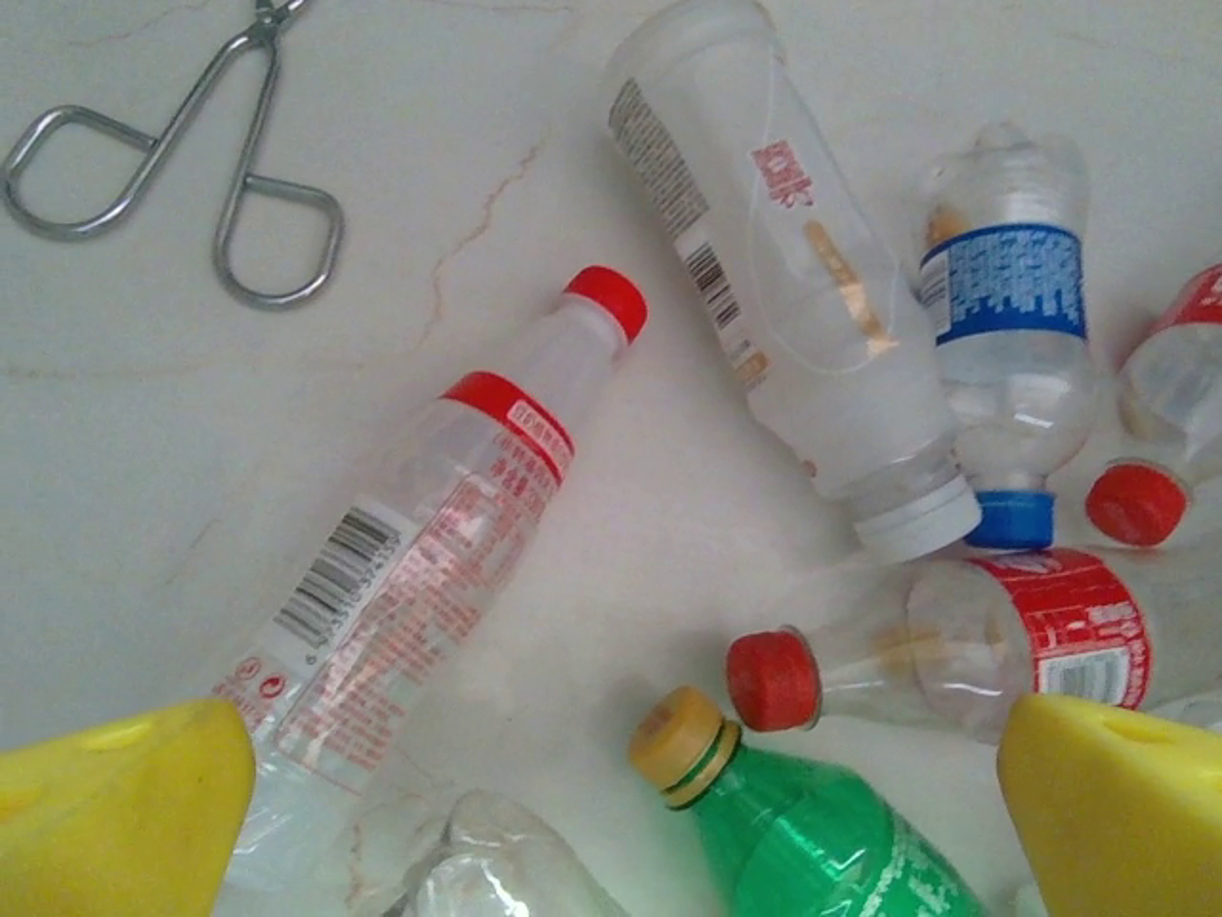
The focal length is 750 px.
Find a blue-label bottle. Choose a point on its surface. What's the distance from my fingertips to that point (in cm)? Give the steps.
Where the fingertips would meet: at (624, 736), depth ≈ 9.4 cm
Blue-label bottle: at (1003, 325), depth ≈ 26.0 cm
Ahead = object depth − fingertip depth = 26.0 − 9.4 = 16.6 cm
Right of the fingertips ≈ 13.5 cm
Down from the fingertips ≈ -8.1 cm
Total distance = √(ahead² + right² + down²) = √(16.6² + 13.5² + (-8.1)²) = 22.9 cm
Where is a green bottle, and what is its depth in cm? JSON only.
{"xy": [823, 841], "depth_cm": 20.6}
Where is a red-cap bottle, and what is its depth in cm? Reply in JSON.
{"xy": [440, 533], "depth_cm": 19.7}
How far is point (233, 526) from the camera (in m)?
0.235
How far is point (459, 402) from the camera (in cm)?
21.8
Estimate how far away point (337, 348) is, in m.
0.254
